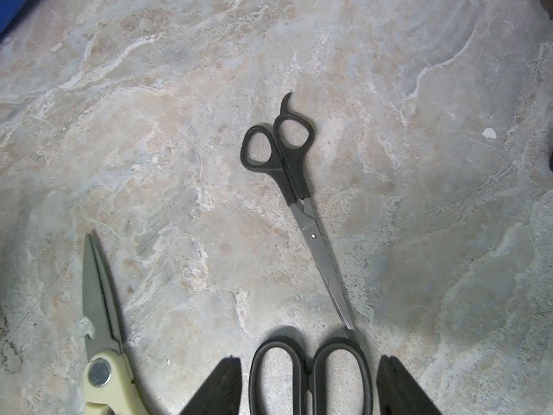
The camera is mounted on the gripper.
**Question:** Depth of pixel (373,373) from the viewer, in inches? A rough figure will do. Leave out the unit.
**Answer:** 6

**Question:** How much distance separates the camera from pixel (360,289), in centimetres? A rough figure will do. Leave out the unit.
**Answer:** 16

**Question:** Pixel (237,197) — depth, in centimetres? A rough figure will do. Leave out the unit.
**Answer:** 19

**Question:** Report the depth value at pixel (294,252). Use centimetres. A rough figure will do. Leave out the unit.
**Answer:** 18

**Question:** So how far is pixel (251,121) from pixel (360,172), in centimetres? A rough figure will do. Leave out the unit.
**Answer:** 9

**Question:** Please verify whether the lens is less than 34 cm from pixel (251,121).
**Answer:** yes

